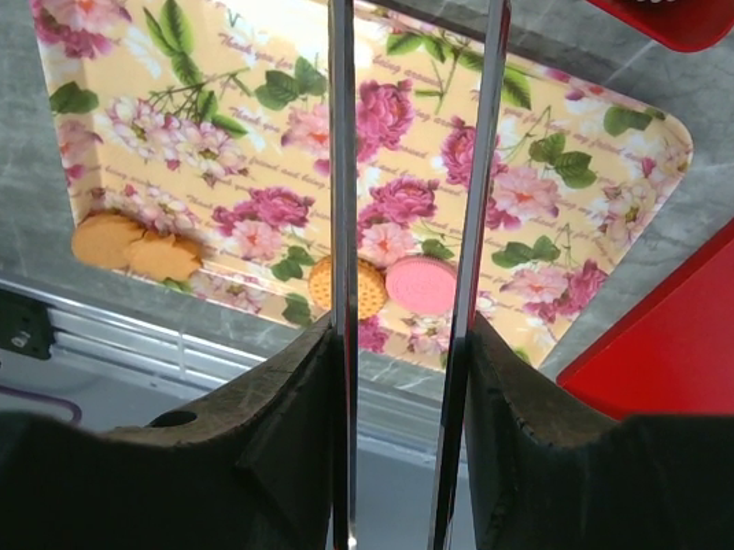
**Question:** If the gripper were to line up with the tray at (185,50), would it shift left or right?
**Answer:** left

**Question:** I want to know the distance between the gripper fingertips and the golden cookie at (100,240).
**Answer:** 0.252 m

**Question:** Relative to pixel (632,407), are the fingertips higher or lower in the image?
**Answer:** higher

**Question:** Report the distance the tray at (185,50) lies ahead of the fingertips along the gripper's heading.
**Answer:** 0.149 m

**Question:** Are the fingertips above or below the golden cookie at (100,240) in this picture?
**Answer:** below

